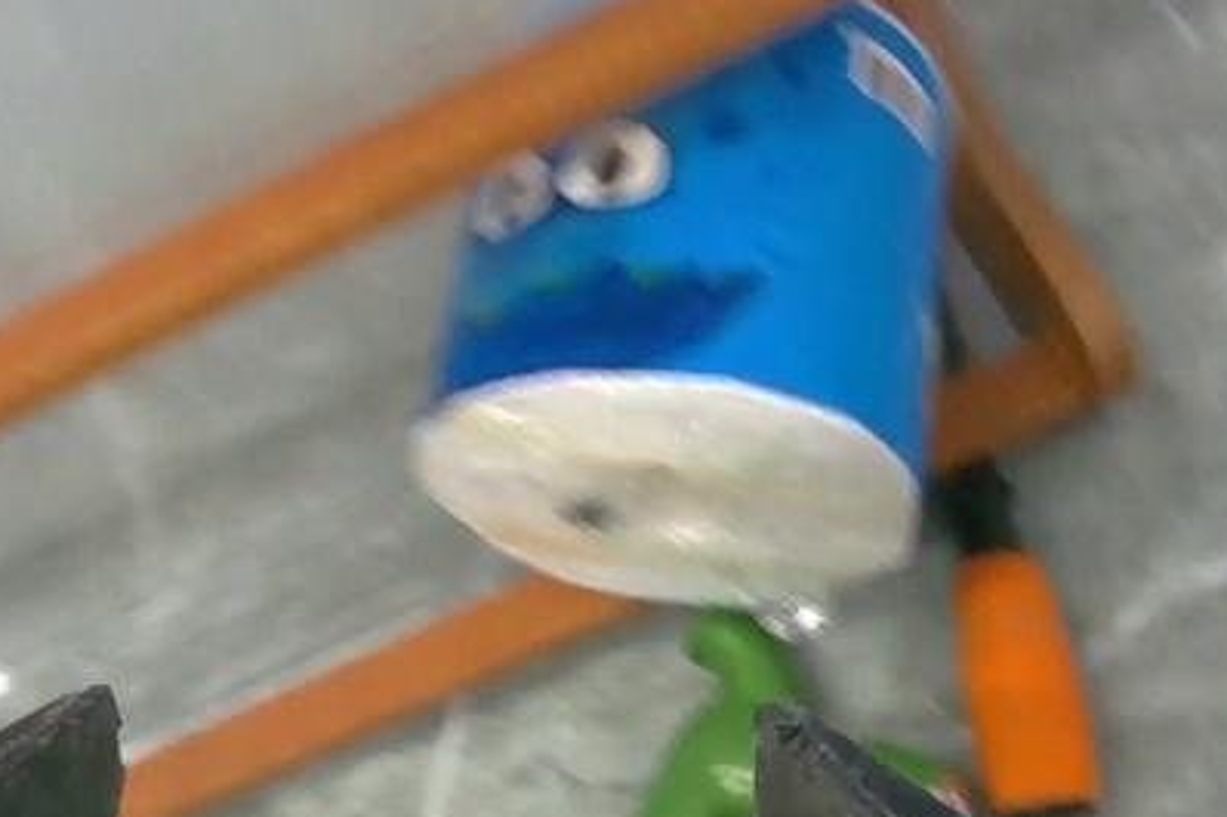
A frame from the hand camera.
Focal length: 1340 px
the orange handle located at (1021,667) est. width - 3 cm
